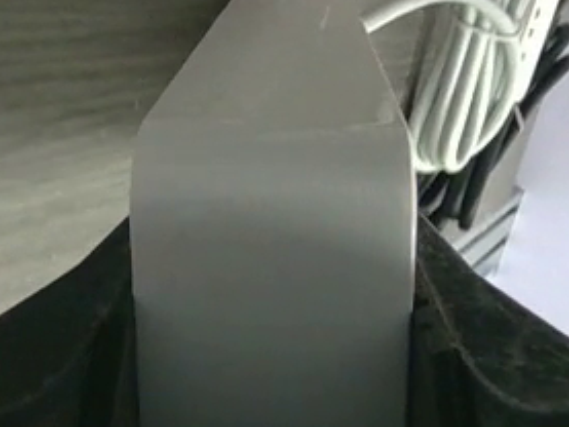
point x=383, y=253 z-depth (metres): 0.10
point x=134, y=95 z-depth (metres): 0.22
point x=33, y=58 z-depth (metres): 0.18
point x=21, y=317 z-depth (metres): 0.10
point x=17, y=333 z-depth (metres): 0.09
